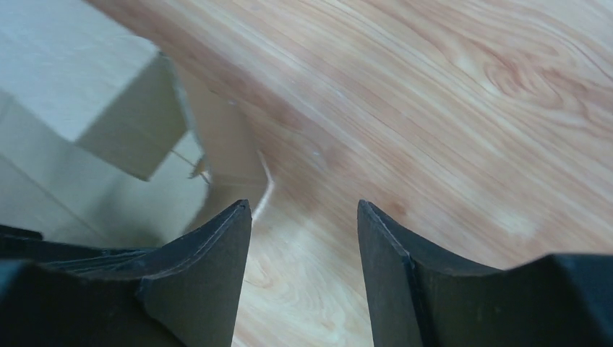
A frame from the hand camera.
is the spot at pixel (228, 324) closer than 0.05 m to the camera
No

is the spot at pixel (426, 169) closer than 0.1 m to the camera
No

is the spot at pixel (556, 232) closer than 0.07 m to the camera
No

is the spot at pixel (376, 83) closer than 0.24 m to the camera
Yes

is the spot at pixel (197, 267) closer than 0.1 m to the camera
Yes

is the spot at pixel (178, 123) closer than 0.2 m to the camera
Yes

